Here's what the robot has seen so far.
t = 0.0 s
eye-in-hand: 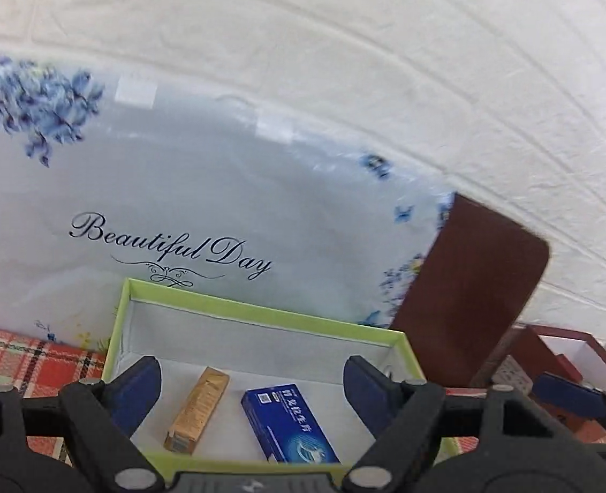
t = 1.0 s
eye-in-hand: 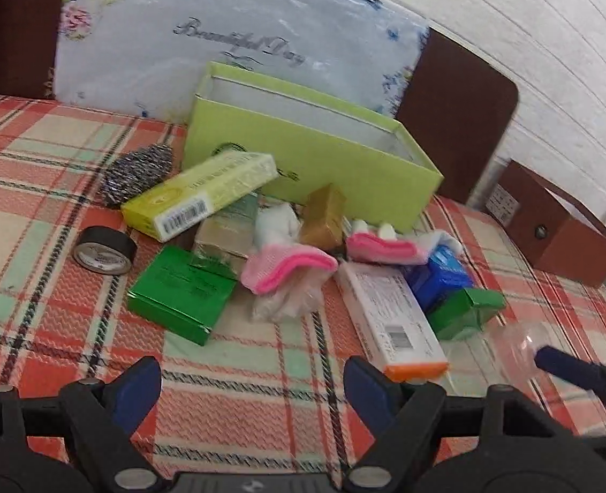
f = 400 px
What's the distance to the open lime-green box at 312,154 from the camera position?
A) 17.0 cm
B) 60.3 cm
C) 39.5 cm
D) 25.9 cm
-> C
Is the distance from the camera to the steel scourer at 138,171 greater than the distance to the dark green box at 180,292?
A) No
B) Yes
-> B
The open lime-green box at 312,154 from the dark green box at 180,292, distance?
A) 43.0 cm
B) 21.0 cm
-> B
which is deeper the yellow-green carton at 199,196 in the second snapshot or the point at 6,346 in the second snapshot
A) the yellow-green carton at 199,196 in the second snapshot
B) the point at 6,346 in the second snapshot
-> A
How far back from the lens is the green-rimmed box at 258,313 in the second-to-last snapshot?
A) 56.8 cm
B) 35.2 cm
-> B
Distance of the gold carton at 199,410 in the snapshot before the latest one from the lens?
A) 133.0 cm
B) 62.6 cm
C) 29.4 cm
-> C
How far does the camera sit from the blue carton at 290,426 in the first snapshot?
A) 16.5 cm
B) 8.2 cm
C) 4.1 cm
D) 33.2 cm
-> D
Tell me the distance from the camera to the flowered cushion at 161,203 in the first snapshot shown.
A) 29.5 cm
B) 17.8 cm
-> A
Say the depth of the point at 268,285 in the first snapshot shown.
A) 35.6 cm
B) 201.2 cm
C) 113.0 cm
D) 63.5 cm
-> A
